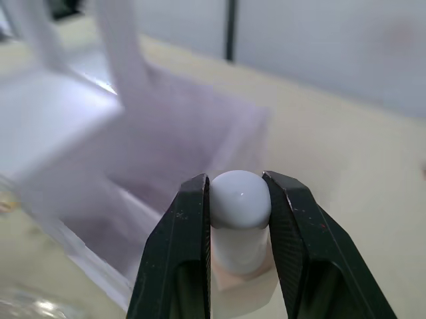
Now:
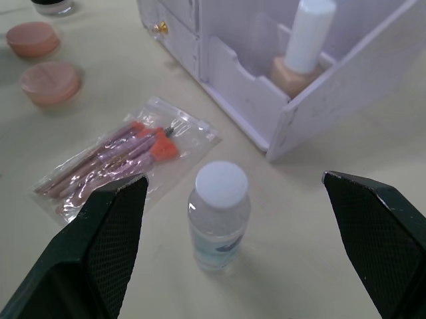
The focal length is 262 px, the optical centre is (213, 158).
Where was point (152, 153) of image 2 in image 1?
out of view
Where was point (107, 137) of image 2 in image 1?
out of view
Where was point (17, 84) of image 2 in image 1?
out of view
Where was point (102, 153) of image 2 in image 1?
out of view
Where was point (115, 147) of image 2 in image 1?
out of view
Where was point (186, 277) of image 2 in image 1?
out of view
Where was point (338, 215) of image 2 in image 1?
on the gripper
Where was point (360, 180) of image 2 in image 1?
on the gripper
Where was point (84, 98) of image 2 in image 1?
out of view
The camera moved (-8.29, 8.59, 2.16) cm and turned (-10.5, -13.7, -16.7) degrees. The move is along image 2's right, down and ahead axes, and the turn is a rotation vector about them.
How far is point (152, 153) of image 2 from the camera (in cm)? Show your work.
Same point in image 1: out of view, so can't triangulate
Depth ≈ 23.1 cm
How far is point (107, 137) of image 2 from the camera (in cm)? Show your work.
Same point in image 1: out of view, so can't triangulate
Depth ≈ 24.4 cm
